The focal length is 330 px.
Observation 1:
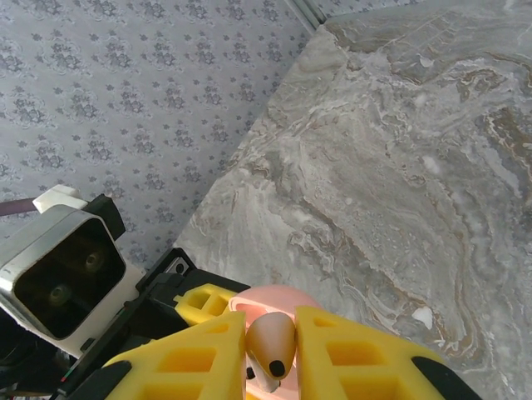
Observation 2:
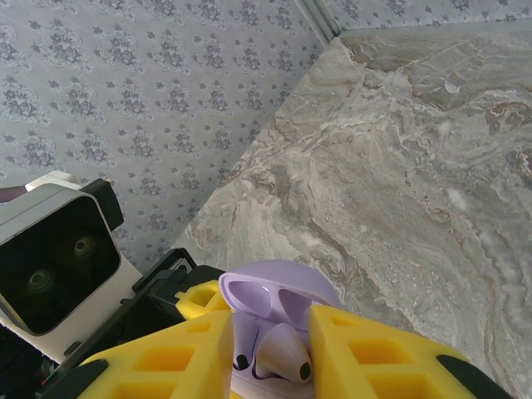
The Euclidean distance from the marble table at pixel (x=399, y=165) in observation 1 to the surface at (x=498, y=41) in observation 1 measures 19.8 centimeters.
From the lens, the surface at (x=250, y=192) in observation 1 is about 62.7 centimeters away.
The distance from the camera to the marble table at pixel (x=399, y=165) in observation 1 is 42.5 centimeters.
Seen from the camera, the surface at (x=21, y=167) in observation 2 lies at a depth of 55.1 centimeters.
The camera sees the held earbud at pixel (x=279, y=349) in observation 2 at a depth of 8.8 centimeters.
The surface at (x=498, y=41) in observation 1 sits 40.7 centimeters from the camera.
